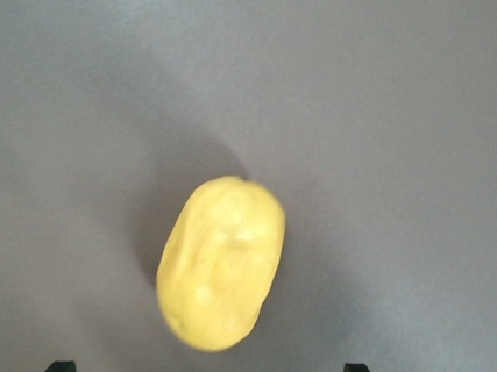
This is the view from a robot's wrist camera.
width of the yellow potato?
5.0 cm

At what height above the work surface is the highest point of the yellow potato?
7.0 cm

